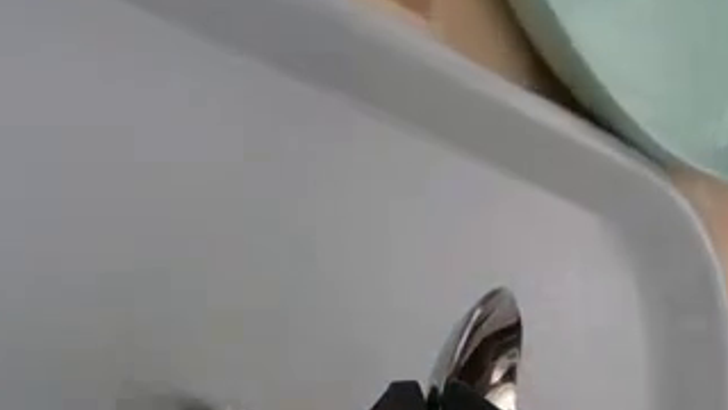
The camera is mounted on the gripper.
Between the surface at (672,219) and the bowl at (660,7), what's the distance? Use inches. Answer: The surface at (672,219) and the bowl at (660,7) are 4.8 in apart.
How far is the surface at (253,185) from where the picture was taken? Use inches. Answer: Along the camera's viewing axis, the surface at (253,185) is 8.3 in out.
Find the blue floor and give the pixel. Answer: There isn't a blue floor in this view.
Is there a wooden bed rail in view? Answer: No
